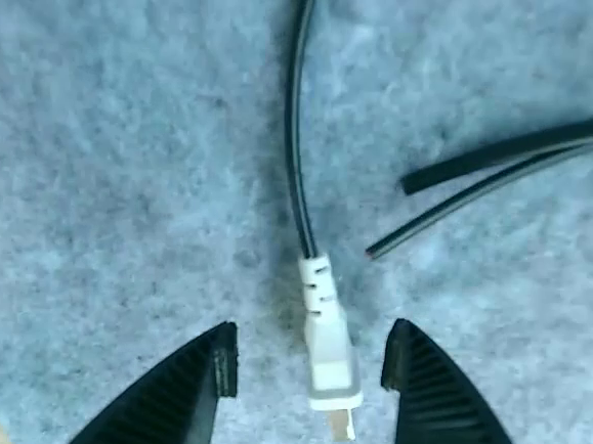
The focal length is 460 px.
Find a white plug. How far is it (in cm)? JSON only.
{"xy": [334, 394], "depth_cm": 13.4}
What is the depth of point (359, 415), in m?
0.15
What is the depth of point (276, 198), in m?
0.12
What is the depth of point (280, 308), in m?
0.13
